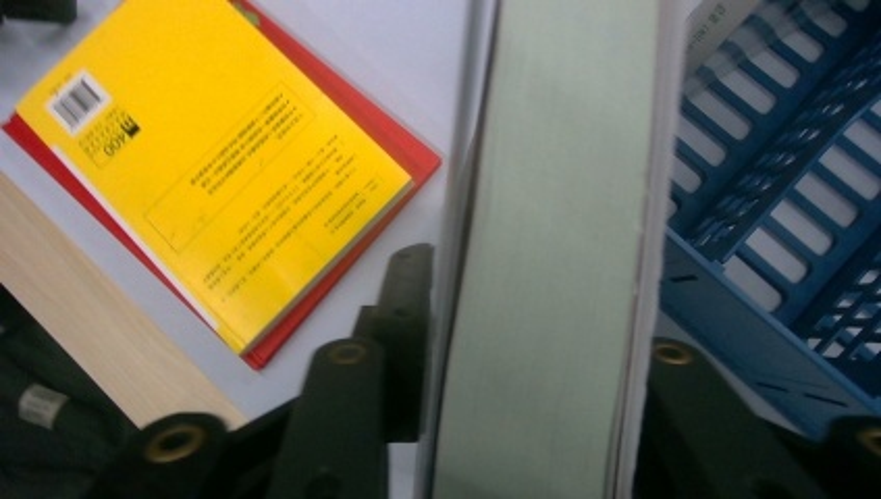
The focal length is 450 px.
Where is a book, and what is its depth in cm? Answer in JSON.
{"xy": [221, 150], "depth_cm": 27.4}
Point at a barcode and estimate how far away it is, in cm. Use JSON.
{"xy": [77, 102], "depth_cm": 28.3}
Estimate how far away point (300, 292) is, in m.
0.264
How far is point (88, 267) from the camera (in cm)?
32.0
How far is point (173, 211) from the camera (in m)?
0.272
